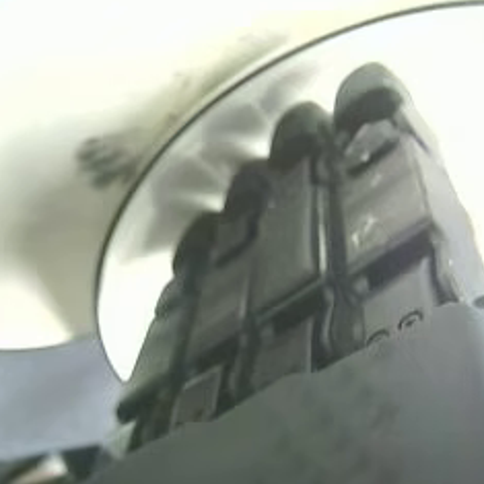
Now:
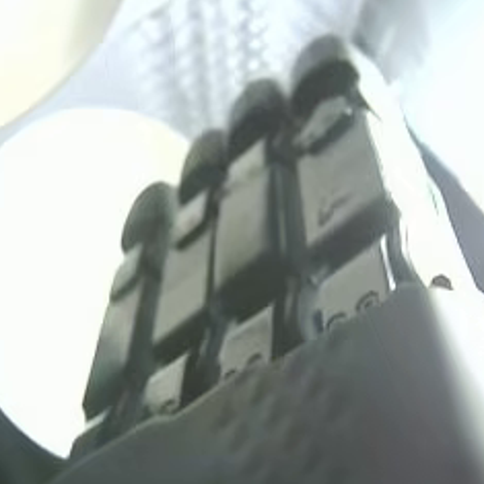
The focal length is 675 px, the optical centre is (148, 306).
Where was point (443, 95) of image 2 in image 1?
out of view
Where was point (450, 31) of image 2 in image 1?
out of view
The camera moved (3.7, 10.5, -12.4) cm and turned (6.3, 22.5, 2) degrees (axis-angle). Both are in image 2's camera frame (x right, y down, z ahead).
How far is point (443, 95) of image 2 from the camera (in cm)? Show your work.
Same point in image 1: out of view, so can't triangulate
Estimated depth ~ 61.9 cm
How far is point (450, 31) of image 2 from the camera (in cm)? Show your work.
Same point in image 1: out of view, so can't triangulate
Estimated depth ~ 56.2 cm
